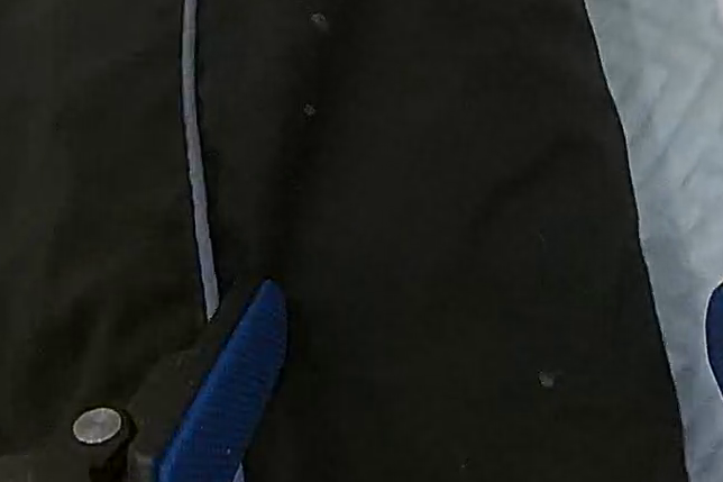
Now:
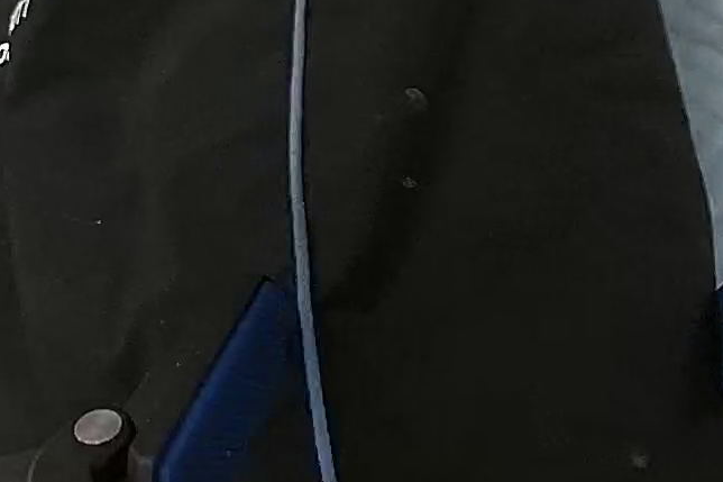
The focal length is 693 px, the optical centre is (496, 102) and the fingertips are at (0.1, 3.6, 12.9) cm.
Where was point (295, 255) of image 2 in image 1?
[191, 183]
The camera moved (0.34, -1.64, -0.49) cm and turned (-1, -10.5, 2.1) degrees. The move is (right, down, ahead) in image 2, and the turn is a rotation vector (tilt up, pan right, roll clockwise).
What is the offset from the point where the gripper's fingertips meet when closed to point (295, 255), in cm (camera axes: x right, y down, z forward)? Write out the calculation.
In image 1: (191, 183)
Lens distortion: noticeable, but triangulation still works here
Corrected for the turn = (191, 183) rotated by (1, 10.5, -2.1) degrees = (336, 174)
Parallax in y = 174 - 255 = -81 px
Pixels from centre = 174 - 102 = 72 px
Depth = (focal length × move down - pixels from centre × move ahead) / parallax = (693 × (-1.64) - 72 × (-0.49)) / (-81) = (-1136.52 - (-35.28)) / (-81) = -1101.24 / (-81) = 13.6 cm
Right of the camera ≈ -4.1 cm
Down from the camera ≈ 3.1 cm
From the fingertips = (right, down, depth) - fingertips = (-4.1, 3.1, 13.6) - (0.1, 3.6, 12.9) = (-4.2, -0.5, 0.7) cm
Would closing now pinch that exact spot? maybe
